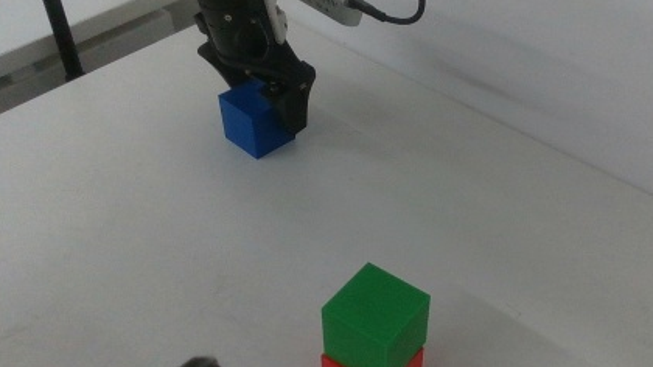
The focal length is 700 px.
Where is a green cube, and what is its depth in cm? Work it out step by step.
Position in the image: (375, 313)
Opposite edges: (347, 366), (401, 281)
Span in the image = √((401 - 347)² + (366 - 281)²) = 101 px
Real span ≈ 6.8 cm
Distance from the camera = focal length · real span / span in the image = 700 · 6.8 / 101 = 47.1 cm
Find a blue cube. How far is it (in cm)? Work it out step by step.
Position in the image: (251, 125)
Opposite edges: (232, 89), (269, 152)
Span in the image = √((269 - 232)² + (152 - 89)²) = 73 px
Real span ≈ 6.8 cm
Distance from the camera = focal length · real span / span in the image = 700 · 6.8 / 73 = 65.2 cm
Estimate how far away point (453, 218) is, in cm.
62.7
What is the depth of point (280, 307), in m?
0.558
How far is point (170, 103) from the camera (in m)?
0.740
